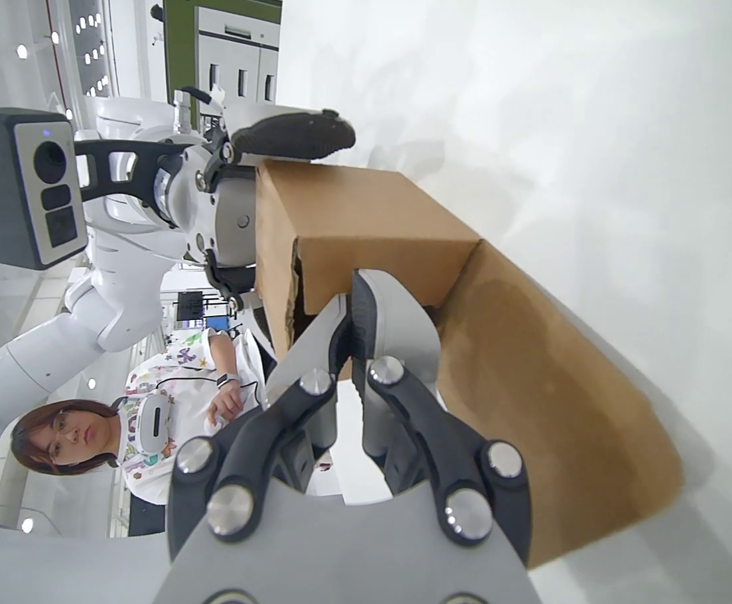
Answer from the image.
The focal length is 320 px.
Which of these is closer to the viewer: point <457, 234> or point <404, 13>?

Point <457, 234>

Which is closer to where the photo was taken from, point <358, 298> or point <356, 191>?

Point <358, 298>

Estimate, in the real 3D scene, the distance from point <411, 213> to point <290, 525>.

12.0 cm

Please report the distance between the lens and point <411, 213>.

13.9 cm

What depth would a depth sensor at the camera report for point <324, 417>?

8.2 cm

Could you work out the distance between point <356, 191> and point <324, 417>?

10.3 cm

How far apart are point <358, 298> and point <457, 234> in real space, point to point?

5.3 cm

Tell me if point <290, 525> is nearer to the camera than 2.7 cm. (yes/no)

No

